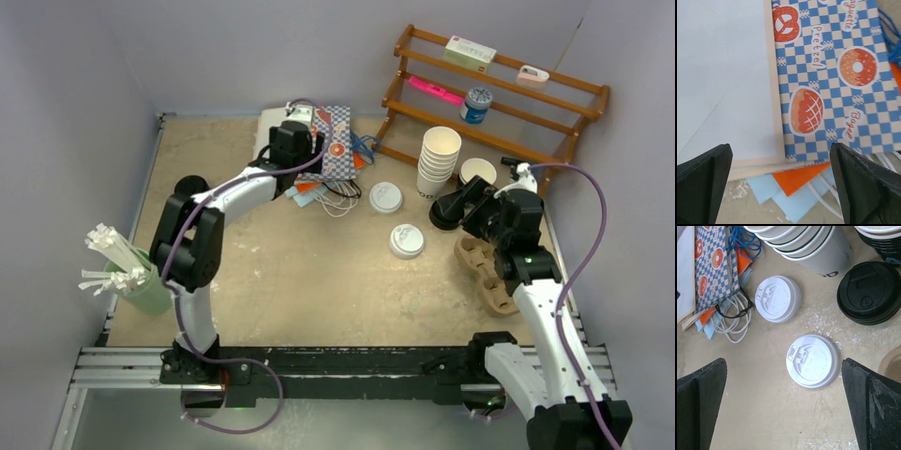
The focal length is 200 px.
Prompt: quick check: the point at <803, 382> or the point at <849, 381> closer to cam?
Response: The nearer one is the point at <849, 381>.

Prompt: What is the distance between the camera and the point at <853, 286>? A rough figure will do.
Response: About 287 mm.

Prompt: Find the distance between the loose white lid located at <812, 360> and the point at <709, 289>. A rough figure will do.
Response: About 315 mm.

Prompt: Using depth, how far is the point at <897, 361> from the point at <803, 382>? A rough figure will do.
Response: Roughly 153 mm.

